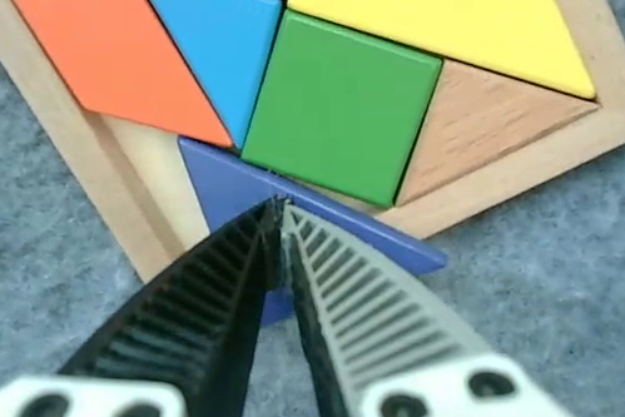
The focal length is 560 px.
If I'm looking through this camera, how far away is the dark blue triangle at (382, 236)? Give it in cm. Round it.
13 centimetres
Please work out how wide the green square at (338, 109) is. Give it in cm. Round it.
4 centimetres
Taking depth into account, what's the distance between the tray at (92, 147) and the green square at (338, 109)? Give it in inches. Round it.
2 inches
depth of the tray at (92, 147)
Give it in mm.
130 millimetres
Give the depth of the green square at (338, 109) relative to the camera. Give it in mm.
123 millimetres
